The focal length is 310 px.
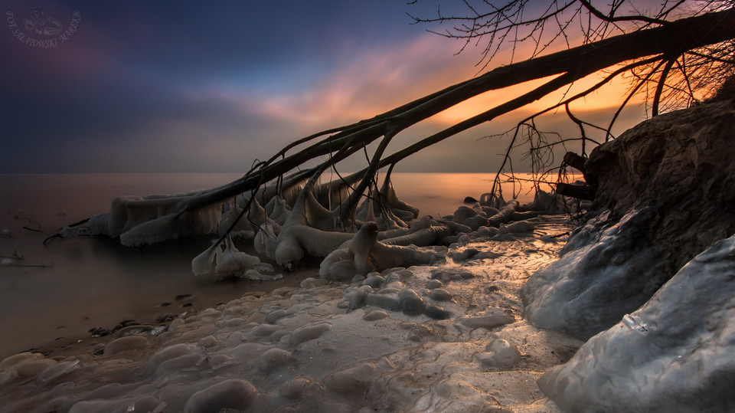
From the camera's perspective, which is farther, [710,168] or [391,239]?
[391,239]

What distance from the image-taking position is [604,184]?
212cm

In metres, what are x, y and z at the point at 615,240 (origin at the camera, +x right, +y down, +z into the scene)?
(1.17, 0.16, 1.46)

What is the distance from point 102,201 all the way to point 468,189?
14.2m

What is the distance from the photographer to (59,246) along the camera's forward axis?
474 centimetres

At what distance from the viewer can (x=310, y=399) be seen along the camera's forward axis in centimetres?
103

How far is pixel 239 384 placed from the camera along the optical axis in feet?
3.48

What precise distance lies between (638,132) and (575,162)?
0.59m

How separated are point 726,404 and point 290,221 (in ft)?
12.6

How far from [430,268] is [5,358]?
2.58 m

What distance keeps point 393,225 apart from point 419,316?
9.53 ft

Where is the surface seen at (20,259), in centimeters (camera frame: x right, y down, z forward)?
(-415, 63, 371)

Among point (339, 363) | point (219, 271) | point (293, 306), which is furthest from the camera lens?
point (219, 271)

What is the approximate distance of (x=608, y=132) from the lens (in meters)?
3.94

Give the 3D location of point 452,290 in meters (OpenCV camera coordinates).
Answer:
(0.56, 0.55, 2.04)

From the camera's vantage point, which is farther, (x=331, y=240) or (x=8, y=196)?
(x=8, y=196)

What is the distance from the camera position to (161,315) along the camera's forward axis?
2.23 metres

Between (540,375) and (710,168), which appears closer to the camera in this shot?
(540,375)

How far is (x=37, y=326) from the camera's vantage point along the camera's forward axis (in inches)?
80.9

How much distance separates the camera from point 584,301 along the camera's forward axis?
1330 mm

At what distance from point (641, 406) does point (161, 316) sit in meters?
2.57

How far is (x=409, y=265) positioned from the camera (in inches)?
115

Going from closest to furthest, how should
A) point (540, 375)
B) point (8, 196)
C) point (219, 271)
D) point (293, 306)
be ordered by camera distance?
point (540, 375)
point (293, 306)
point (219, 271)
point (8, 196)
